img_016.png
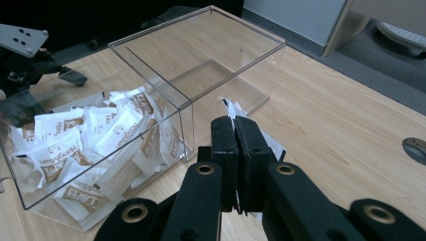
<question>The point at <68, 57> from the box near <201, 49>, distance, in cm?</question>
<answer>Roughly 143.2 cm.</answer>
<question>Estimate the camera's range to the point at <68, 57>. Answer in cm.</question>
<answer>Roughly 145.8 cm.</answer>
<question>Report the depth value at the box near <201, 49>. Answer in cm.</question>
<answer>Roughly 42.1 cm.</answer>
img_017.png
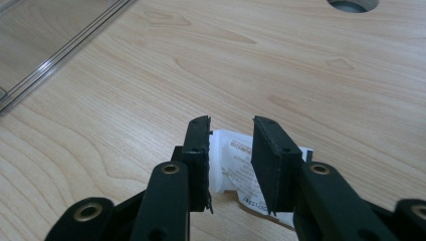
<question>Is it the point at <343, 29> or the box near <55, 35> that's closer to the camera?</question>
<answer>The point at <343, 29>.</answer>
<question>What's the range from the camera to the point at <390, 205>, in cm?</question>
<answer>Roughly 12.3 cm.</answer>
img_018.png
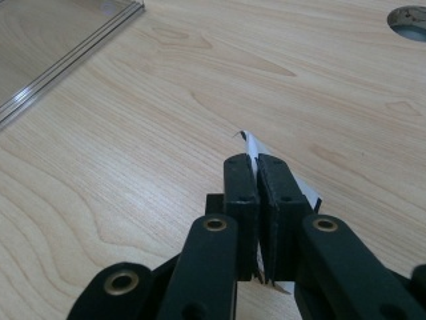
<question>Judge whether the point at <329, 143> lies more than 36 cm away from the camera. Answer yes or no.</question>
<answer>No.</answer>
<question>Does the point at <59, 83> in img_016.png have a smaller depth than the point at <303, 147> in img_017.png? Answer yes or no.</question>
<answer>No.</answer>
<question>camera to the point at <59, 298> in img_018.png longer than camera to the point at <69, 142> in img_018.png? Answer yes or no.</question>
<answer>No.</answer>
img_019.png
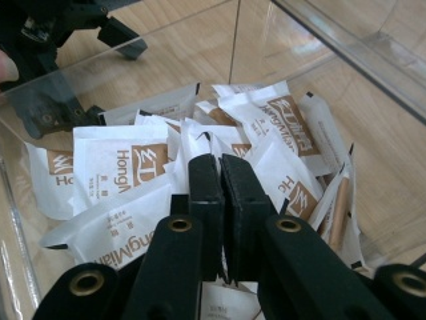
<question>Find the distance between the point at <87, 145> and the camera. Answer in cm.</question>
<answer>Roughly 14.6 cm.</answer>
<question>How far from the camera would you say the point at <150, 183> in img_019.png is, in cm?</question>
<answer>Roughly 13.1 cm.</answer>
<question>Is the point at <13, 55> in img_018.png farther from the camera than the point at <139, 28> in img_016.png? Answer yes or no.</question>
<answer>No.</answer>
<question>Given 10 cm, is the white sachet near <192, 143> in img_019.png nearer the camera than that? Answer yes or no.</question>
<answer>No.</answer>
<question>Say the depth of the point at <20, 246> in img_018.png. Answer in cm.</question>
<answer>Roughly 15.7 cm.</answer>
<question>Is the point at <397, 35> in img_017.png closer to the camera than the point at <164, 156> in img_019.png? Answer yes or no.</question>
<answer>No.</answer>
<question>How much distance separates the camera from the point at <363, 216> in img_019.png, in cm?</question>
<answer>Roughly 20.7 cm.</answer>
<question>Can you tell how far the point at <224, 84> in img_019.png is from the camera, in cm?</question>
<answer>Roughly 19.9 cm.</answer>
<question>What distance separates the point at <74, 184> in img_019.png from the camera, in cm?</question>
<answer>Roughly 13.9 cm.</answer>
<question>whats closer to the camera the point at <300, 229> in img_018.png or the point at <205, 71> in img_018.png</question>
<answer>The point at <300, 229> in img_018.png.</answer>
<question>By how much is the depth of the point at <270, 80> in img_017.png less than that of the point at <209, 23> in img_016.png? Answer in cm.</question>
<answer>21.3 cm.</answer>
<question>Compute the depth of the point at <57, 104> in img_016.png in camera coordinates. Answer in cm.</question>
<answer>Roughly 28.5 cm.</answer>
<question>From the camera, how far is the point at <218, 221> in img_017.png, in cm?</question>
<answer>Roughly 12.7 cm.</answer>
